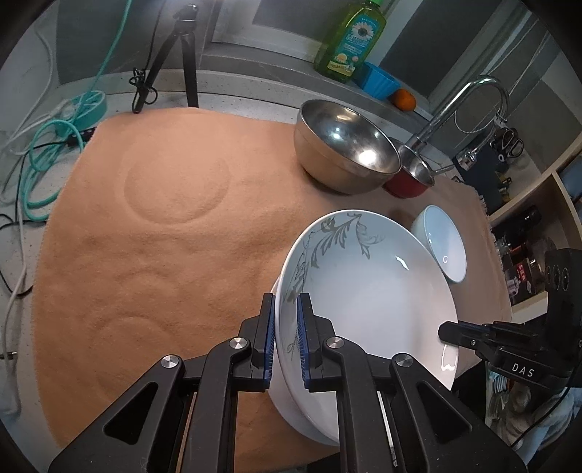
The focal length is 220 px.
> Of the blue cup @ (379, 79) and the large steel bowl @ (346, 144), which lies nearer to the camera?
the large steel bowl
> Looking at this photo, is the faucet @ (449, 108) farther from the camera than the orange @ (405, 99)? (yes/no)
no
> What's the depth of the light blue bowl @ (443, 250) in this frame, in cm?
26.8 centimetres
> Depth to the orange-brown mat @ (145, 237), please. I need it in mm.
171 millimetres
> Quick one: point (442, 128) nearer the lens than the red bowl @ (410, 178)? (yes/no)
no
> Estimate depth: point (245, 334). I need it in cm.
8.4 centimetres
